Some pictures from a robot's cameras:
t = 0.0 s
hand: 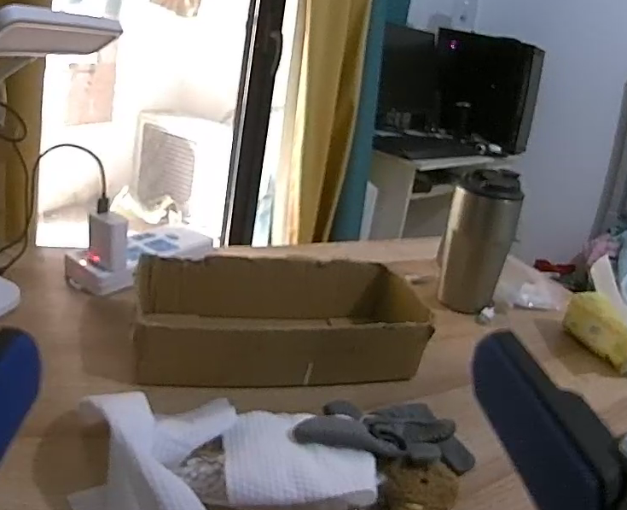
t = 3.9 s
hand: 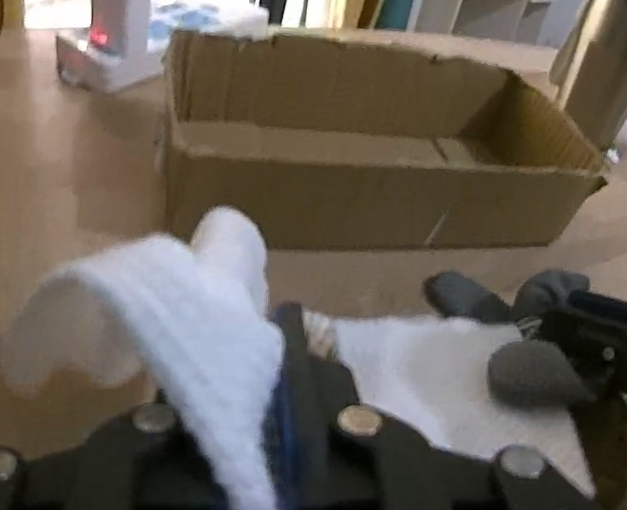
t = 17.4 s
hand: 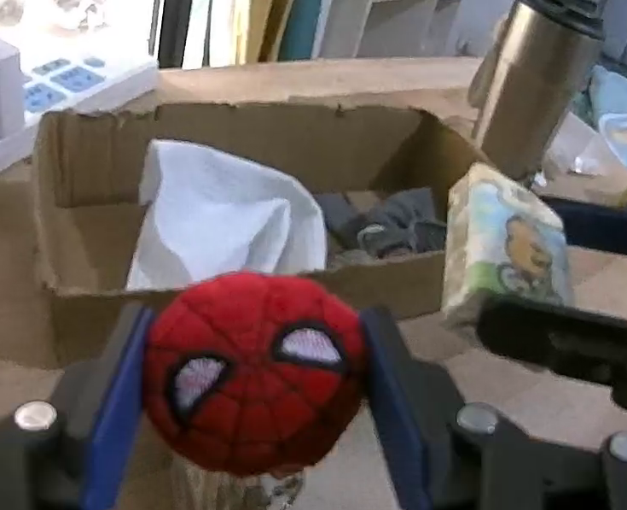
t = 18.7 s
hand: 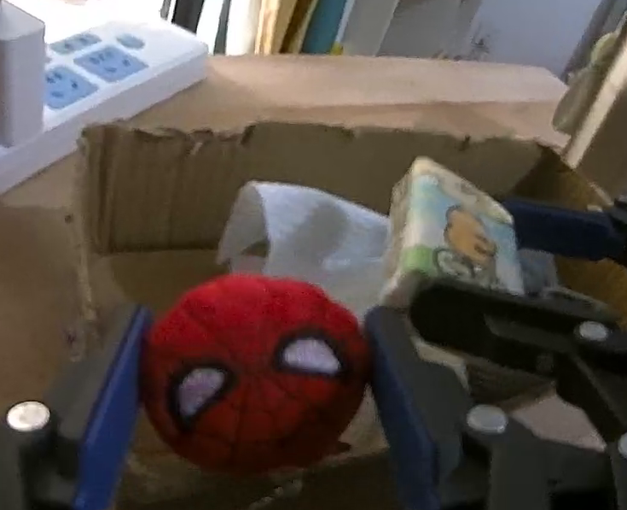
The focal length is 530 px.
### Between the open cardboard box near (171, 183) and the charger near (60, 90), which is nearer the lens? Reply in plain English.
The open cardboard box is closer to the camera.

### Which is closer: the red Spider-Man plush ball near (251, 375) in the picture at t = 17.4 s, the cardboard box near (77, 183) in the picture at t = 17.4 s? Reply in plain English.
The red Spider-Man plush ball is closer.

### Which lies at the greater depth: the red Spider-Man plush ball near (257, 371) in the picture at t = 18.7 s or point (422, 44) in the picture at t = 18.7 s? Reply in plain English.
That's point (422, 44) in the picture at t = 18.7 s.

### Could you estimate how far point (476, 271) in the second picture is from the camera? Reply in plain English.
Approximately 0.31 m.

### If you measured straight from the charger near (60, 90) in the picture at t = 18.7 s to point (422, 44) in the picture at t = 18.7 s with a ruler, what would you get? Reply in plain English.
It comes to 1.50 m.

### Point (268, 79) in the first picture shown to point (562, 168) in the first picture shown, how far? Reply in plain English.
My estimate is 1.46 m.

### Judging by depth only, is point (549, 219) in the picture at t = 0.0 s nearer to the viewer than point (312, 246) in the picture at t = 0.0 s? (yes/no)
No.

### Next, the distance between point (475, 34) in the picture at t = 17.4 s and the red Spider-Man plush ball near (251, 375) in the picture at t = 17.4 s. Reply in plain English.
Roughly 2.27 m in a straight line.

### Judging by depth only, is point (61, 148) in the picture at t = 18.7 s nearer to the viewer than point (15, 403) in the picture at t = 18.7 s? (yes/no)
No.

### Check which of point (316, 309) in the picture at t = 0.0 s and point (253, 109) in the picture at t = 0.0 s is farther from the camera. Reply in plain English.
Point (253, 109) in the picture at t = 0.0 s lies farther out.

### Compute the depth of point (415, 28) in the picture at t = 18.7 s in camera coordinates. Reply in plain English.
It's about 1.44 m away.

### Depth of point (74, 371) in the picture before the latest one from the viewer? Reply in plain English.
About 0.09 m.

